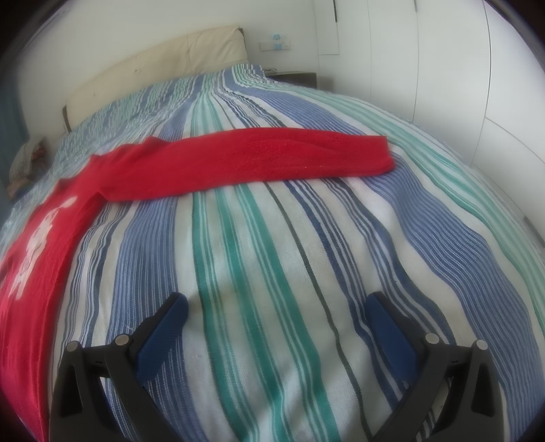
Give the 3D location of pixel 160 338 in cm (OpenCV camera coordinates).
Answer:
(-4.8, 4.4, 7.2)

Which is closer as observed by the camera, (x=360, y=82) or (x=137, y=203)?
(x=137, y=203)

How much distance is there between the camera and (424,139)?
187 mm

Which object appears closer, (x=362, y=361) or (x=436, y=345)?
(x=436, y=345)

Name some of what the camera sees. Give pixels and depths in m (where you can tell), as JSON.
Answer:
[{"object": "bedspread", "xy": [272, 272], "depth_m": 0.112}, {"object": "cream headboard", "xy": [163, 64]}, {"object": "dark nightstand", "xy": [296, 78], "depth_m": 1.199}]

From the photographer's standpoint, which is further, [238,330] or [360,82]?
[360,82]

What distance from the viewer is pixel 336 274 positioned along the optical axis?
10.6cm

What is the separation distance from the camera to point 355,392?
6.4cm

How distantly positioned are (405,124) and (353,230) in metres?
0.218

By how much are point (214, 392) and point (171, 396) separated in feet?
0.075

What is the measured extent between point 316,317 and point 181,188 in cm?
16.1

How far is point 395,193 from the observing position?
0.464 feet

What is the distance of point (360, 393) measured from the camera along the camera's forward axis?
63 millimetres

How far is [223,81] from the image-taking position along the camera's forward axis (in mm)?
924

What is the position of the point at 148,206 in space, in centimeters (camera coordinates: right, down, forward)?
(-11.9, -2.6, 17.2)

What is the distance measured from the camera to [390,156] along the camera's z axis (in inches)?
6.44

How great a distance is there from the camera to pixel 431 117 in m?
0.674

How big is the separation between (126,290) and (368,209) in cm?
17.5
